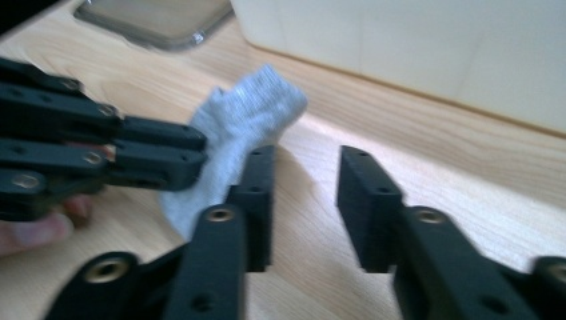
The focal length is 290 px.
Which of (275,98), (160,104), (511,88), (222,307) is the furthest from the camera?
(160,104)

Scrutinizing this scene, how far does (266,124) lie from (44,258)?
0.144m

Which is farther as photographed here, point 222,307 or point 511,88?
point 511,88

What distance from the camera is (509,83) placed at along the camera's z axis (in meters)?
0.136

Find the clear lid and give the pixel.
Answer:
[159,20]

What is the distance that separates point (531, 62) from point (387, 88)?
72mm

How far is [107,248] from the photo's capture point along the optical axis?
0.152 metres

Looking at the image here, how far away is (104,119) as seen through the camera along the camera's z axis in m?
0.134

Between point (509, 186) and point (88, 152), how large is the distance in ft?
0.617

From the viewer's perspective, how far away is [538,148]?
0.143 m

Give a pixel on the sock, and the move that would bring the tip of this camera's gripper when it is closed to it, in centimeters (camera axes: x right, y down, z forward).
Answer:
(234,134), offset (-2.8, -1.9, 0.6)

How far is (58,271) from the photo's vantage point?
148 millimetres

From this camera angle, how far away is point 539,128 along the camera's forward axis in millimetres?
147

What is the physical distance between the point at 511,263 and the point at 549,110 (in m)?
0.075

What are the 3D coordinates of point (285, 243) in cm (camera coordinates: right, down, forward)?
(0.2, 3.9, 13.8)

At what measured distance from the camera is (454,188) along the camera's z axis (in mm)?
139

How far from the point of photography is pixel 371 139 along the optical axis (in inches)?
6.45

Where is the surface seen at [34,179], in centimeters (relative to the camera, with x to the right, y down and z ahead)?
(-8.8, 0.7, 10.2)

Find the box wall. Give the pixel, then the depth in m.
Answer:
(434, 54), 0.146 m

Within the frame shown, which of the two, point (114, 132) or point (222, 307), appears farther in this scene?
point (114, 132)
